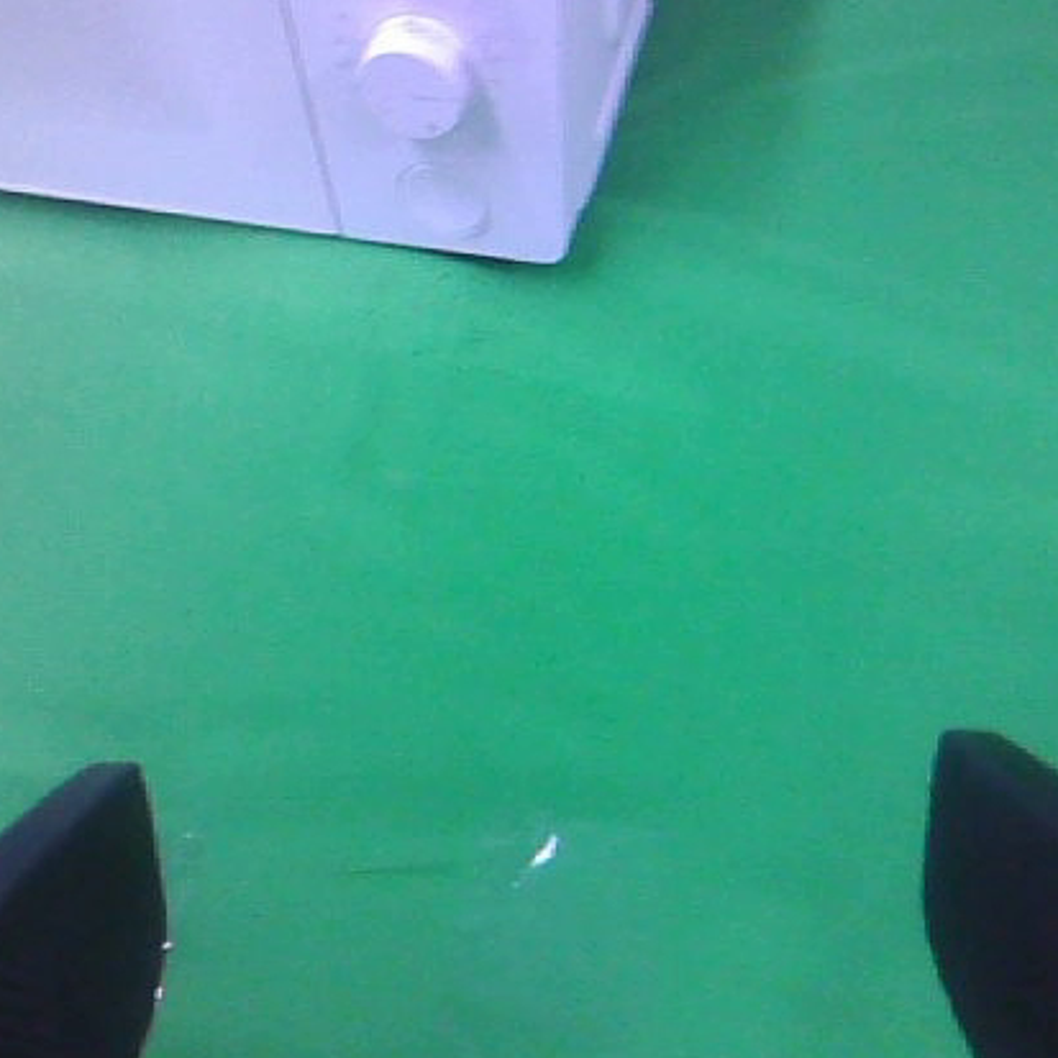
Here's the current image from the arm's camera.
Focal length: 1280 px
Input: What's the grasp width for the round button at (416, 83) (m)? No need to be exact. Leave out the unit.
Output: 0.04
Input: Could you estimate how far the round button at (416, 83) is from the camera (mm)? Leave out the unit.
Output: 416
